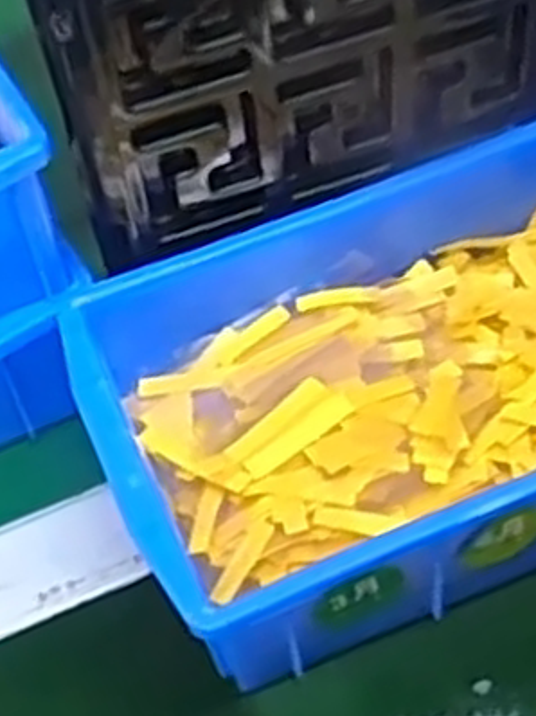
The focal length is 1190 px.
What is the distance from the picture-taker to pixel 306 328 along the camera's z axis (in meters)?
0.405

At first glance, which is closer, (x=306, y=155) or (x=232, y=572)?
(x=232, y=572)

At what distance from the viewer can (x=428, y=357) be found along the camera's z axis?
39.9cm

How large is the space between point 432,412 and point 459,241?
0.251ft

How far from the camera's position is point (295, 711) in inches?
13.82

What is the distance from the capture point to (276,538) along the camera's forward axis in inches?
13.99

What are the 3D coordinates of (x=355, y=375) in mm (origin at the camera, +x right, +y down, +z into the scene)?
(29, 6, 391)

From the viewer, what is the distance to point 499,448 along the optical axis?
367 millimetres

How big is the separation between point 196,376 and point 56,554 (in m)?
0.076

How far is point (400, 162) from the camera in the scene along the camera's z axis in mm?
404

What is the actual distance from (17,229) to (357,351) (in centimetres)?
11.5

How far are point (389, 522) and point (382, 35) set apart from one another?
146mm

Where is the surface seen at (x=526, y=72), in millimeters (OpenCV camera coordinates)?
(84, -92, 398)

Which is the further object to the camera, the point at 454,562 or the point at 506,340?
the point at 506,340

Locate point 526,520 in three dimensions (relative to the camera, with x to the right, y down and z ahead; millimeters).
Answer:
(76, 48, 343)

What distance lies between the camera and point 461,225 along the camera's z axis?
0.428m

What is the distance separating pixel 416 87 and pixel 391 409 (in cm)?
10.1

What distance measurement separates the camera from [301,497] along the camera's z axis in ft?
1.179

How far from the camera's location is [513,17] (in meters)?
0.379

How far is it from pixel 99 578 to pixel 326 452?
0.290ft

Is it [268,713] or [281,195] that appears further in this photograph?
[281,195]
